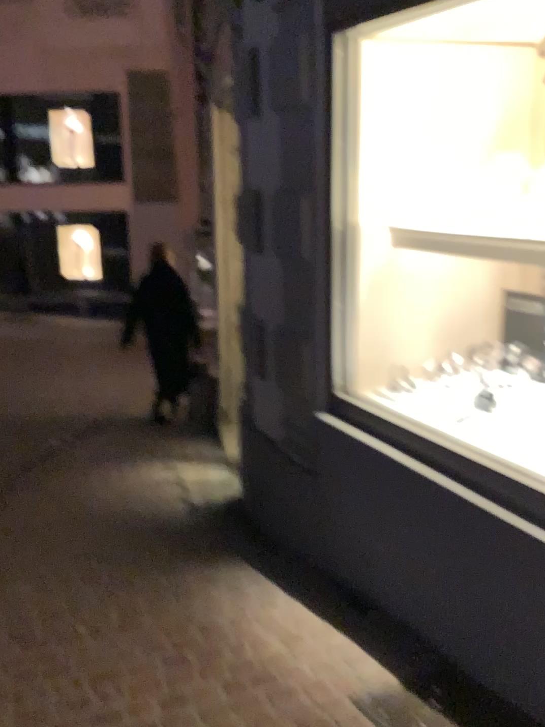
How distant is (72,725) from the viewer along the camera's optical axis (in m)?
2.17

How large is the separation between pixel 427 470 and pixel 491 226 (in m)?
1.00

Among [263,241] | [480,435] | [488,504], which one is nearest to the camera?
[488,504]

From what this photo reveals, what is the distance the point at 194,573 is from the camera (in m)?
3.17

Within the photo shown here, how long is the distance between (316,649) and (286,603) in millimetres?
366

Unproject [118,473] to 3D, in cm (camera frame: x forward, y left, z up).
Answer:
(465, 88, -63)

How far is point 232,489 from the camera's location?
4344 mm

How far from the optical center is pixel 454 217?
124 inches

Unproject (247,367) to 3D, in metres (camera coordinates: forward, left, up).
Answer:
(3.62, 0.11, -0.02)

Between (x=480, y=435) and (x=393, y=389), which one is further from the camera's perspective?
(x=393, y=389)

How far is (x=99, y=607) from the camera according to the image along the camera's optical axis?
2887 millimetres

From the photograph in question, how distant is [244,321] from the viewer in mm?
3600

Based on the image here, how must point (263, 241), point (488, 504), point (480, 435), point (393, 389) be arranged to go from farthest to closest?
point (263, 241) > point (393, 389) > point (480, 435) > point (488, 504)

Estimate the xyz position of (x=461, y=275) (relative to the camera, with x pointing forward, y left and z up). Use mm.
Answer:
(3317, -757, 351)

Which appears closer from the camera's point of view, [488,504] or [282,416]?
[488,504]

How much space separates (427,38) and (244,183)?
88cm

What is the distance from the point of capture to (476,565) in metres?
2.25

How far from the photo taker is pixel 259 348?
11.5 feet

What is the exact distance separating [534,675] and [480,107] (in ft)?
6.74

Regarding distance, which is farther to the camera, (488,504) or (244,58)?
(244,58)

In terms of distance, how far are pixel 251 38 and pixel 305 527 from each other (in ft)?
6.32

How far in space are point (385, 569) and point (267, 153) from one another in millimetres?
1620

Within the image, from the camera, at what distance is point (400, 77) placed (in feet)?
9.82
